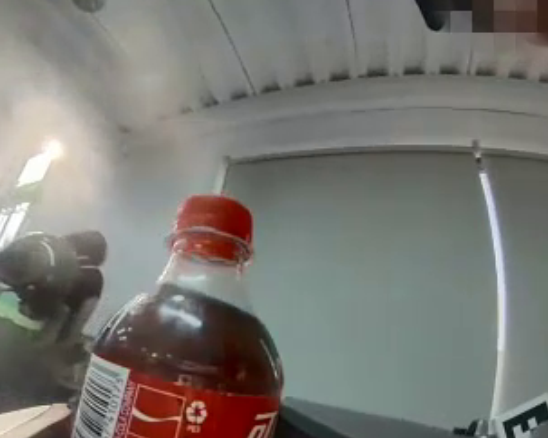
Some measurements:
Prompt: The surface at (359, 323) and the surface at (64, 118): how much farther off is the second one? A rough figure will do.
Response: 1 ft

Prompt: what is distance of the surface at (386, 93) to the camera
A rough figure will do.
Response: 6 ft

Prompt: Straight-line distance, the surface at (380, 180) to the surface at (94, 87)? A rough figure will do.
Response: 7 ft

